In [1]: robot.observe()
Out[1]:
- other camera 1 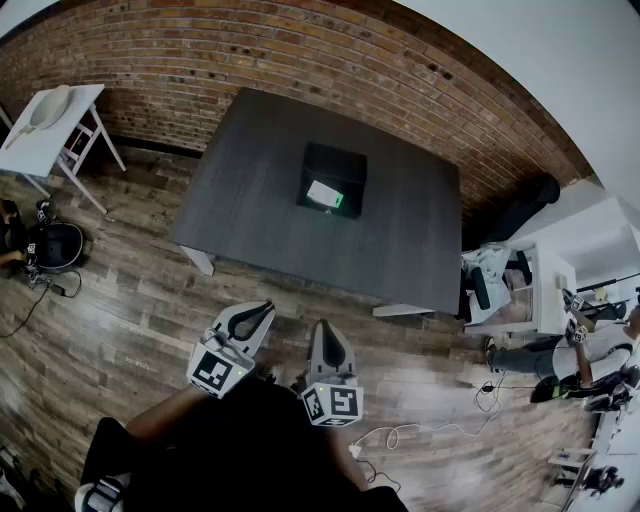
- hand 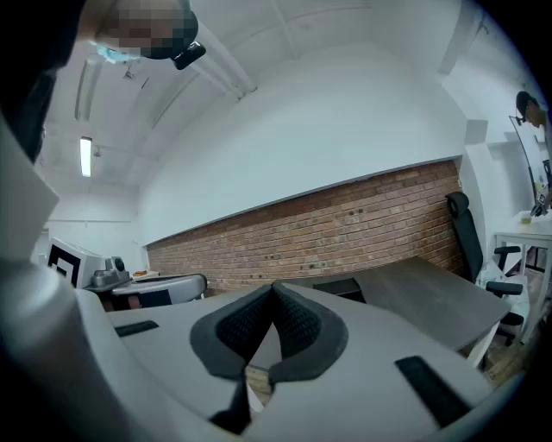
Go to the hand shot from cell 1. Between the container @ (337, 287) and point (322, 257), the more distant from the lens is point (322, 257).
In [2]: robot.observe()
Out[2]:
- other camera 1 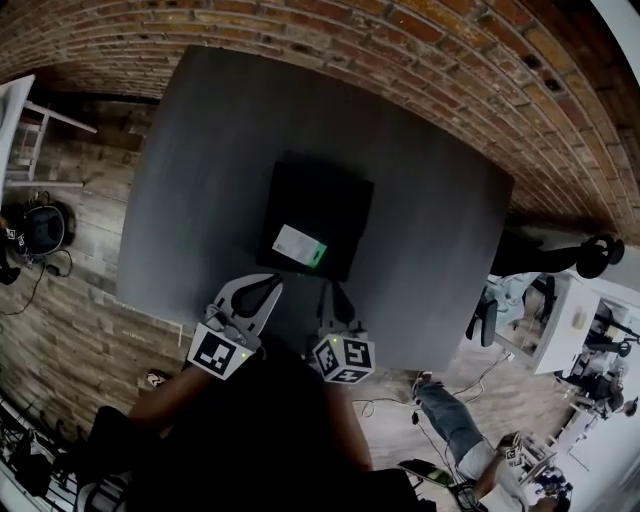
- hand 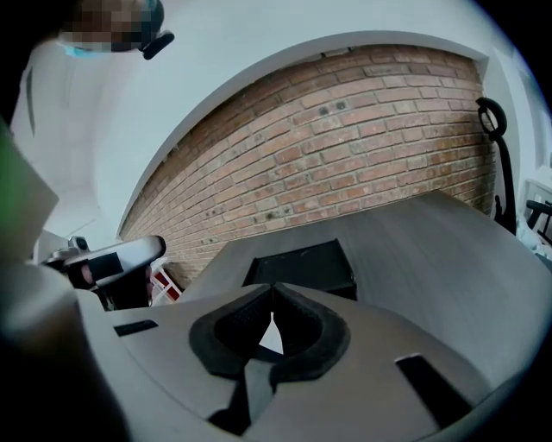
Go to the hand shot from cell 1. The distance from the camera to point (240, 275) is 49.2 inches.
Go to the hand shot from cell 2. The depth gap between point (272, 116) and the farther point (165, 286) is 21.5 inches.
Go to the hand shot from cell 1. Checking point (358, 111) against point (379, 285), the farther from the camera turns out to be point (358, 111).
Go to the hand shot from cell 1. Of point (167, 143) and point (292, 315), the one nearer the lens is point (292, 315).
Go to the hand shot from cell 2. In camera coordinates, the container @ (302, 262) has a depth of 11.6 inches.
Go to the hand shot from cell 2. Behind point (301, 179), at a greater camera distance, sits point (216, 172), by 3.7 inches.
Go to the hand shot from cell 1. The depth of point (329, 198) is 36.7 inches.
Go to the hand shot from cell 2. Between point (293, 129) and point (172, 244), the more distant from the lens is point (172, 244).
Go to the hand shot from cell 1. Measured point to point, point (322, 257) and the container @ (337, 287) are 14.5 inches apart.
